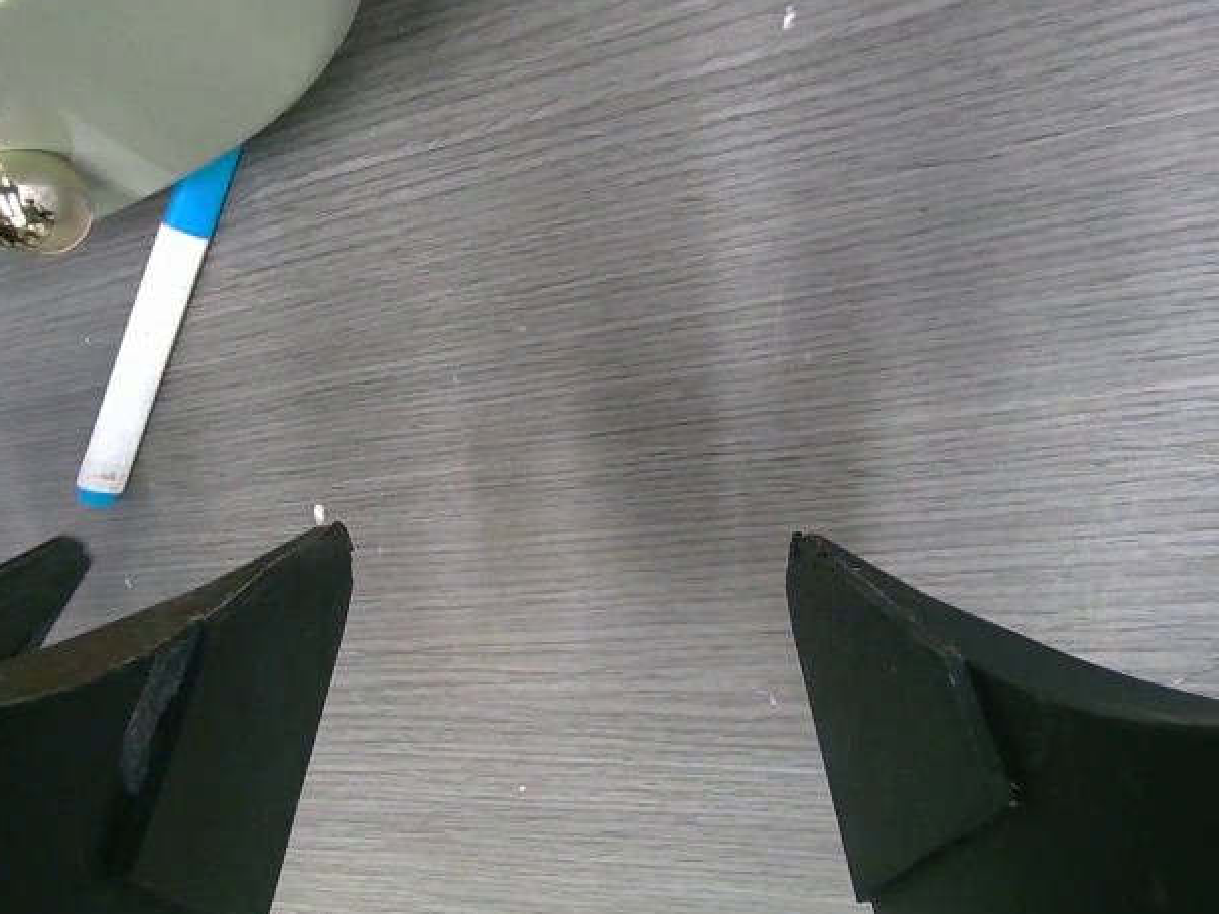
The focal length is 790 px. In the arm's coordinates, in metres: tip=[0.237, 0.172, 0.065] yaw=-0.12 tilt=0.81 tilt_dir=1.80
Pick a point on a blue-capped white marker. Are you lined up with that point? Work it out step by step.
Blue-capped white marker: pixel (196, 204)
Going straight down, the gripper lands at: (635, 508)
Offset right in the image ≈ -0.118 m
Offset up in the image ≈ 0.078 m
Image right, in the arm's axes = (cos(yaw), sin(yaw)) = (cos(-0.12), sin(-0.12)) = (0.993, -0.120)
Image up, in the arm's axes = (-sin(yaw), cos(yaw)) = (0.120, 0.993)
Move = offset right × image right + offset up × image up = -0.118 × (0.993, -0.120) + 0.078 × (0.120, 0.993) = (-0.108, 0.092) m
New position = tip + move = (0.237, 0.172) + (-0.108, 0.092) = (0.129, 0.264) m
Length of the move = √((-0.108)² + 0.092²) = 0.142 m
Lined up (within 0.02 m)? 0.142 ≥ 0.02, so no
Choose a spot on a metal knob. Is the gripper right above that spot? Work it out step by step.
Metal knob: pixel (25, 194)
Going straight down, the gripper lands at: (635, 508)
Offset right in the image ≈ -0.110 m
Offset up in the image ≈ 0.070 m
Image right, in the arm's axes = (cos(yaw), sin(yaw)) = (cos(-0.12), sin(-0.12)) = (0.993, -0.120)
Image up, in the arm's axes = (-sin(yaw), cos(yaw)) = (0.120, 0.993)
Move = offset right × image right + offset up × image up = -0.110 × (0.993, -0.120) + 0.070 × (0.120, 0.993) = (-0.101, 0.083) m
New position = tip + move = (0.237, 0.172) + (-0.101, 0.083) = (0.136, 0.255) m
Length of the move = √((-0.101)² + 0.083²) = 0.131 m
Lined up (within 0.02 m)? 0.131 ≥ 0.02, so no
